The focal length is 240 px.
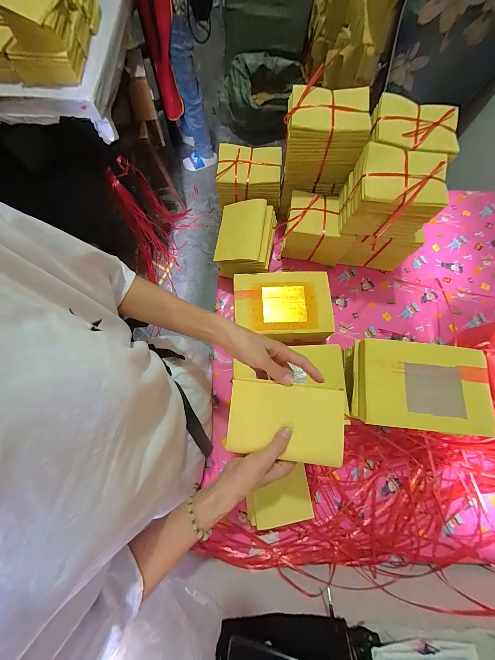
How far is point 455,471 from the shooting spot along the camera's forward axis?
548mm

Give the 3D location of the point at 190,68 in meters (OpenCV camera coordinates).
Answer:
(-0.274, -1.260, 1.152)

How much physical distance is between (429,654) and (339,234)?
28.77 inches

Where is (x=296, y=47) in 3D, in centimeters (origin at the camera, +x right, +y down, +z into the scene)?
(27.9, -162.6, 137.4)

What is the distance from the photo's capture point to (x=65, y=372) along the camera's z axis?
0.18m

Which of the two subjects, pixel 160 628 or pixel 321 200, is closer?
pixel 160 628

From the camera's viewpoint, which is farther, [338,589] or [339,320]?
[339,320]

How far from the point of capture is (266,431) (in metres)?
0.34

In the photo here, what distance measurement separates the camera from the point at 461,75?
859 millimetres

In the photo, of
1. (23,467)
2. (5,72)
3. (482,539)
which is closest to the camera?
(23,467)

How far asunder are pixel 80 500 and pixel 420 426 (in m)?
0.50

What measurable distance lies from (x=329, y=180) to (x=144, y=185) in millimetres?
987

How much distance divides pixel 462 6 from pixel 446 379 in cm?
111.9

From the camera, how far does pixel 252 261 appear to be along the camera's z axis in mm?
560

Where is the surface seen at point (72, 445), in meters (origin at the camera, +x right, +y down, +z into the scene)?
(-0.128, 0.084, 0.175)

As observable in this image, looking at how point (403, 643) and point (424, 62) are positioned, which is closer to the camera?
point (403, 643)

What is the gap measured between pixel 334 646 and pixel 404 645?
0.396 feet

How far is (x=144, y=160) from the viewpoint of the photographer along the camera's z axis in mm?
1390

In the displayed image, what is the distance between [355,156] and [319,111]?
0.12 m

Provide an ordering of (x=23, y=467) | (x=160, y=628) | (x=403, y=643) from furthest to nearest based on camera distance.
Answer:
(x=403, y=643), (x=160, y=628), (x=23, y=467)

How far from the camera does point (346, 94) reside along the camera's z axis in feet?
1.61

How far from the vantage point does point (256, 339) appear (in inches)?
13.68

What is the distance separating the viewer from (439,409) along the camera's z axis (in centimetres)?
43.3
